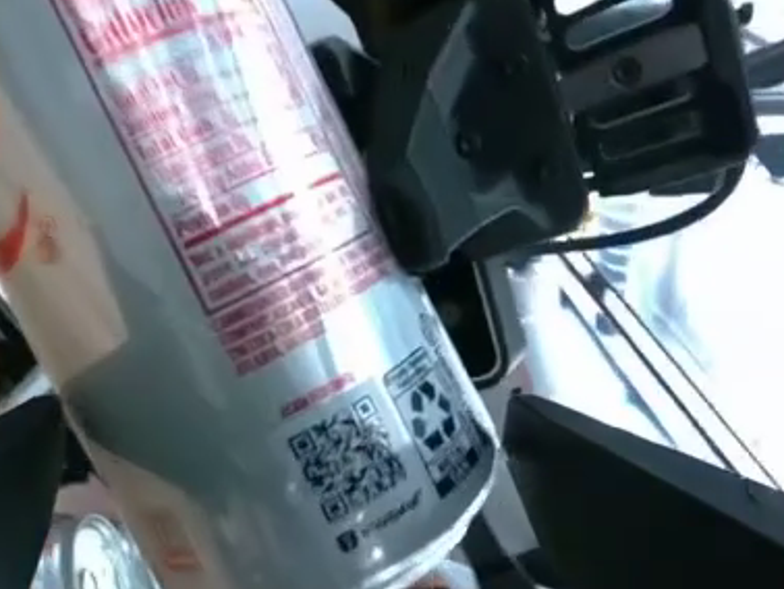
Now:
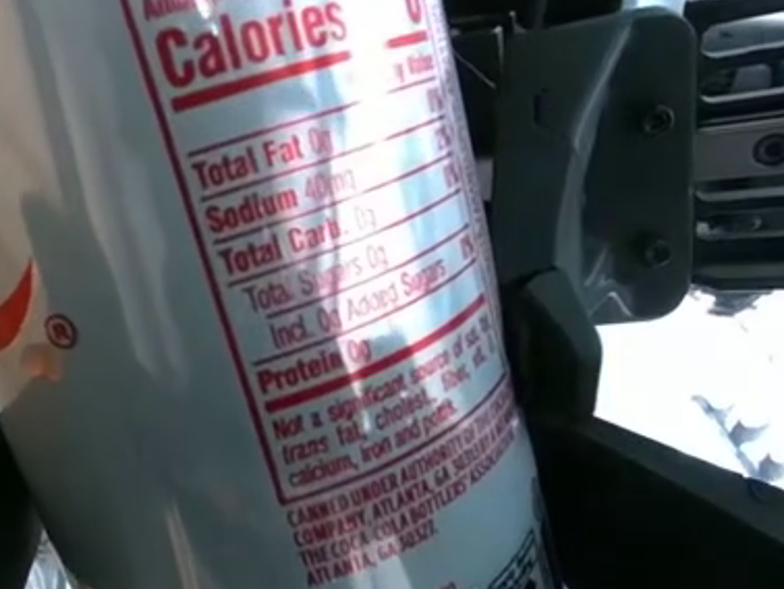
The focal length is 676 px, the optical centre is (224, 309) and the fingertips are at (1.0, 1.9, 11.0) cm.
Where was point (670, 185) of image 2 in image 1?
[544, 114]
